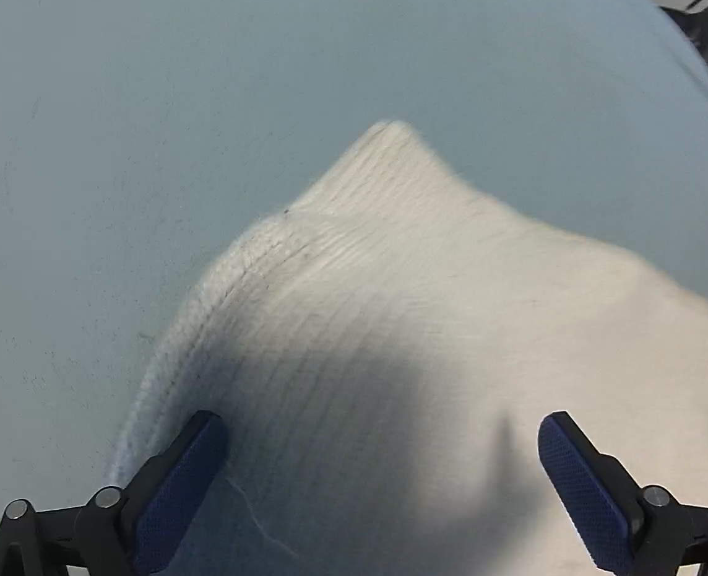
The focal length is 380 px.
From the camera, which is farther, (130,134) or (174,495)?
(130,134)

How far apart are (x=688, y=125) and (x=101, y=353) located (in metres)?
0.60

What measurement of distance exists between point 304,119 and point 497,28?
0.17 metres

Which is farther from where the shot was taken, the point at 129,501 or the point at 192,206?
the point at 192,206

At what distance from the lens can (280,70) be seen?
0.17 meters

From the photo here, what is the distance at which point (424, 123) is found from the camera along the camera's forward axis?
0.18 m

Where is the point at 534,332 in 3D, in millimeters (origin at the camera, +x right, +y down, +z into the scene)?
(88, 21, 170)

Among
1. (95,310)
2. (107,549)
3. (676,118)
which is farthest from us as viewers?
(676,118)

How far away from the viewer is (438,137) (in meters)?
0.18

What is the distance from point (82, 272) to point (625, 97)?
42.4 cm

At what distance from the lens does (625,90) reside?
26.0cm

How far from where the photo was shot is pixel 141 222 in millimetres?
149

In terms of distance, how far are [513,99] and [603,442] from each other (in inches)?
8.48

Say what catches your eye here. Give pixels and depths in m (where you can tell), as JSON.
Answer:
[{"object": "light blue cloth-covered table", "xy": [193, 91], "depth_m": 0.155}, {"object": "cream ribbed knit garment", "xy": [440, 320]}]

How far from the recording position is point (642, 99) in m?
0.27

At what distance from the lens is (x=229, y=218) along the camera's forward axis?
0.490 feet

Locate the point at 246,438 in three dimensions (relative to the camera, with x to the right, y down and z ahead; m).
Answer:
(-0.040, 0.054, 0.128)

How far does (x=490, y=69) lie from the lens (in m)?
0.20
